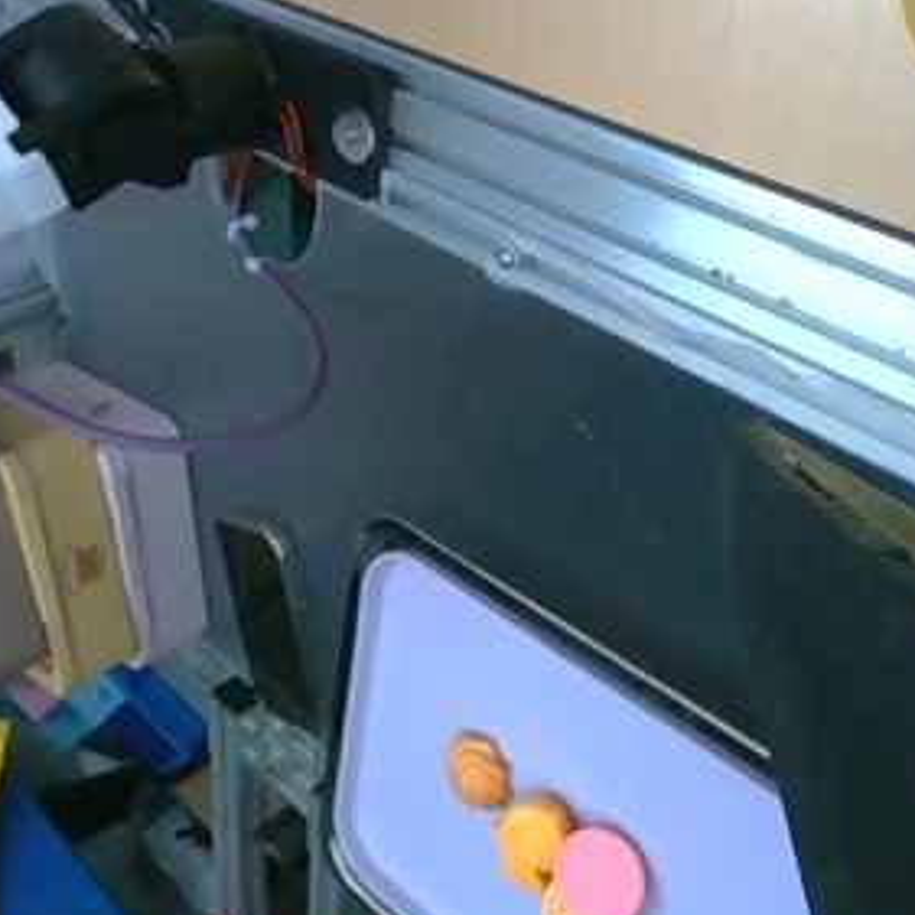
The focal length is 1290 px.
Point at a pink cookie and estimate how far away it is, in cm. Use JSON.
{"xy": [597, 861], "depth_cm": 59.5}
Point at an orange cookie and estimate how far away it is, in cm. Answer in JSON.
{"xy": [532, 828], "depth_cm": 62.2}
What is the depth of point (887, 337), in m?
0.461
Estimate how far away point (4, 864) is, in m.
1.751
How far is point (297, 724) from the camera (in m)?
0.855
